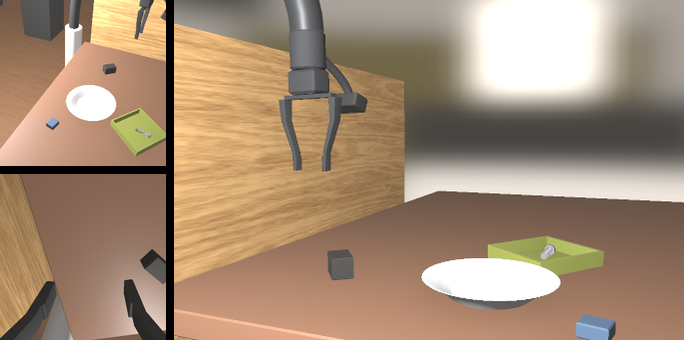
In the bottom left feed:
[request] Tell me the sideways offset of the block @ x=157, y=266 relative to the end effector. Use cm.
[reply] right: 9.5 cm
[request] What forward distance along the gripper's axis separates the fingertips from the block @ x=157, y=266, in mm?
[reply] 104 mm
